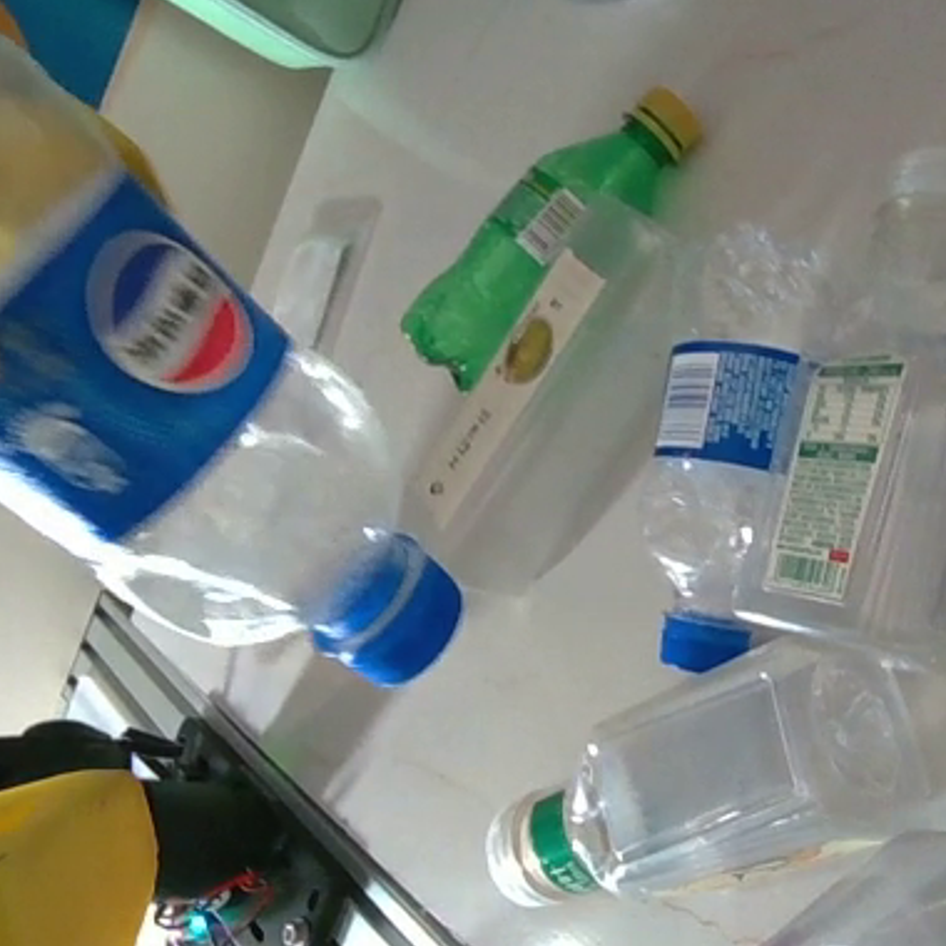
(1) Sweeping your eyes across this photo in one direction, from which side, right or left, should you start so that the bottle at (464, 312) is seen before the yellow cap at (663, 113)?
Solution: left
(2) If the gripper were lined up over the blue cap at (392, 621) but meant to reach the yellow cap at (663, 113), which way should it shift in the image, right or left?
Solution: right
